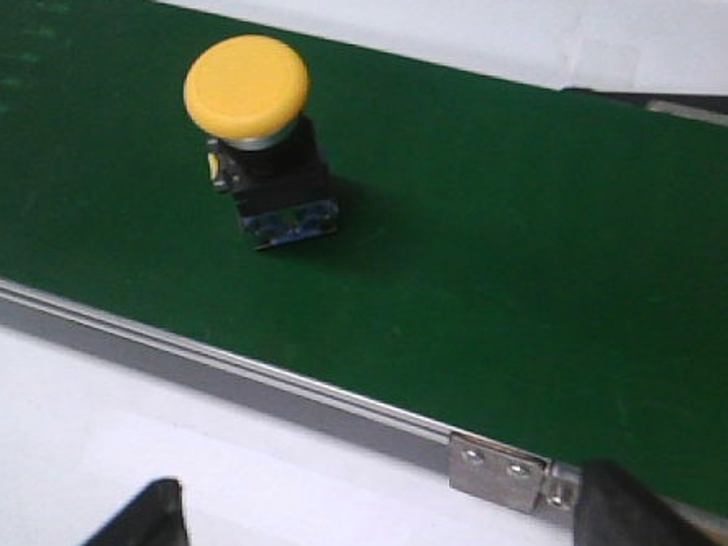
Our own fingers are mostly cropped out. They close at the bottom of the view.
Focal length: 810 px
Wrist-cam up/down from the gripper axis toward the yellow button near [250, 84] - up
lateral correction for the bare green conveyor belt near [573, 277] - right
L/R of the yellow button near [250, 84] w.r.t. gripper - left
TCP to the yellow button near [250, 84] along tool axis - 14.4 cm
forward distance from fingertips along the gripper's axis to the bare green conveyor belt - 18.0 cm
